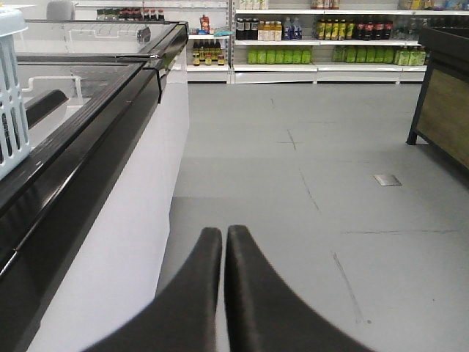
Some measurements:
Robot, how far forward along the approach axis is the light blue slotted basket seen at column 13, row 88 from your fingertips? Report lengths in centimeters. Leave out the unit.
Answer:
26.7
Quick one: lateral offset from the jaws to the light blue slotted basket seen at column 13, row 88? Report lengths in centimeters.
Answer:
left by 20.8
